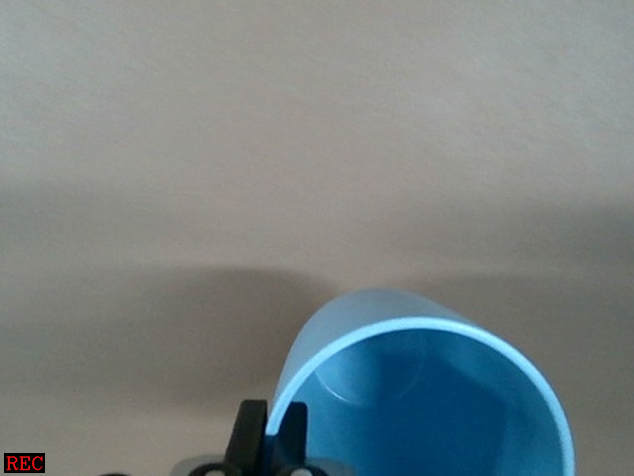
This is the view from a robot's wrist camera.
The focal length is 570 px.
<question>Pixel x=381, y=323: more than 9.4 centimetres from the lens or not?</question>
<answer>Yes</answer>
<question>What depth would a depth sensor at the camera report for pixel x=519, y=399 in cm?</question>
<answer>Its depth is about 16.5 centimetres.</answer>
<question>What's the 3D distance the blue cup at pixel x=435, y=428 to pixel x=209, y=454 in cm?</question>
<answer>Around 14.8 centimetres, point to point.</answer>
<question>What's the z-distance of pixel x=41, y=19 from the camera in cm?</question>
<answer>Depth: 26.5 centimetres.</answer>
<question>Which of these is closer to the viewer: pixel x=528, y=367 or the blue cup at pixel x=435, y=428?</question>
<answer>Pixel x=528, y=367 is in front.</answer>
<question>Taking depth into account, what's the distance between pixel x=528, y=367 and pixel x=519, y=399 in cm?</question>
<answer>About 3.4 centimetres, straight-line.</answer>
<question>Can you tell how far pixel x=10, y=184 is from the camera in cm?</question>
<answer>I'd estimate 27.7 centimetres.</answer>
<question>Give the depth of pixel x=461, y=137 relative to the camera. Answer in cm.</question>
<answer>The depth is 28.4 centimetres.</answer>
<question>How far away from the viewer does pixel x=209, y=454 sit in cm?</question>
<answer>Somewhere near 30.8 centimetres.</answer>
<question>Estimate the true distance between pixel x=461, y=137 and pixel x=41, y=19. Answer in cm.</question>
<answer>That's roughly 21.1 centimetres.</answer>
